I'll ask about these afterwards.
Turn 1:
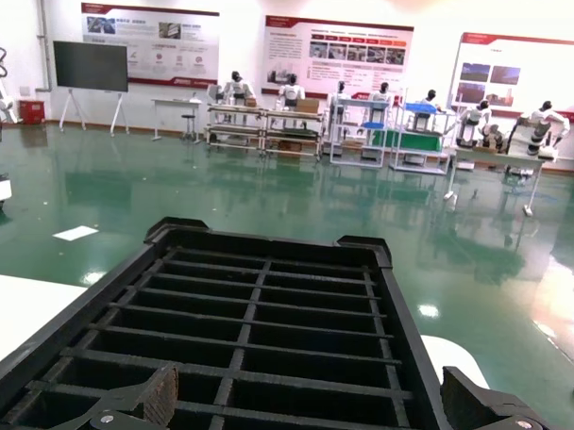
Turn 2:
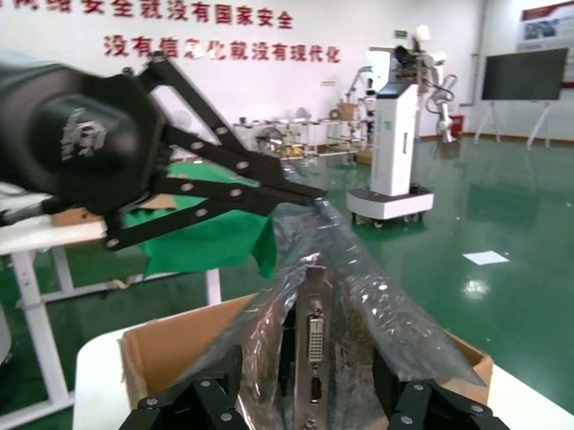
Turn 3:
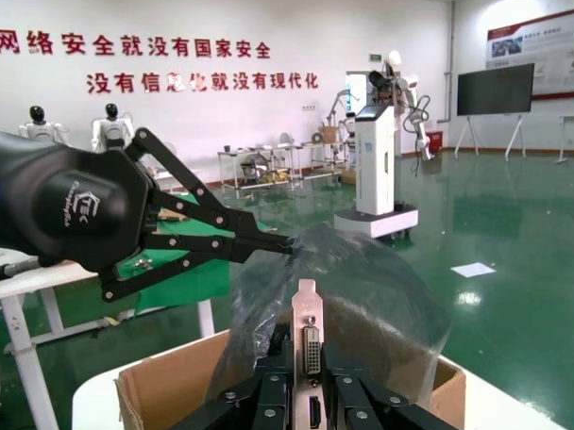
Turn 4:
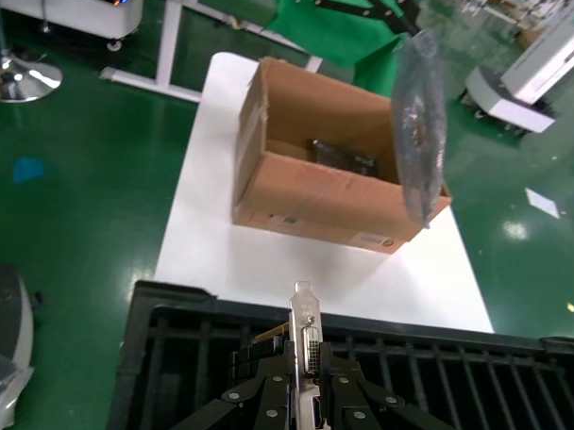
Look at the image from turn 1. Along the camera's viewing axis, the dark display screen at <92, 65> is 701 centimetres out.
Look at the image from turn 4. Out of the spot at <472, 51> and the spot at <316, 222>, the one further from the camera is the spot at <472, 51>.
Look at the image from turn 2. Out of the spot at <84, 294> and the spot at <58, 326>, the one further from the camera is the spot at <84, 294>.
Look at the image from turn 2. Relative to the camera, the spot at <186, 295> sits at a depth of 221 centimetres.
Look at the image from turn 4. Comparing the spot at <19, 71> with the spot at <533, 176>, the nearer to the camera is the spot at <19, 71>.
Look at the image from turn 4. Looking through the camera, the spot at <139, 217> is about 136 centimetres away.
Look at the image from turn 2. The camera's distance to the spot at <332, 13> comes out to 665 centimetres.
